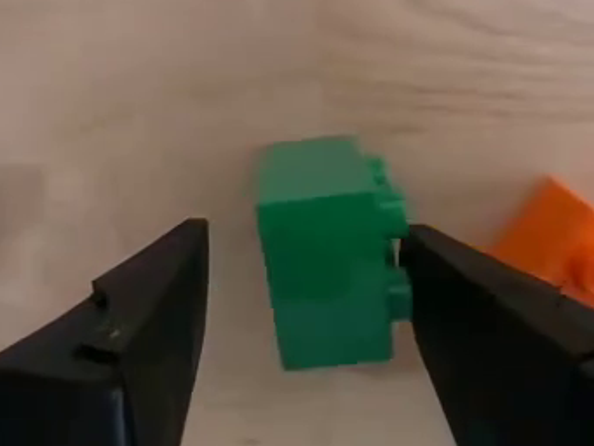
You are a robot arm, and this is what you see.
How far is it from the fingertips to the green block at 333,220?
2 centimeters

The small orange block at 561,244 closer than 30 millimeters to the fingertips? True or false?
false

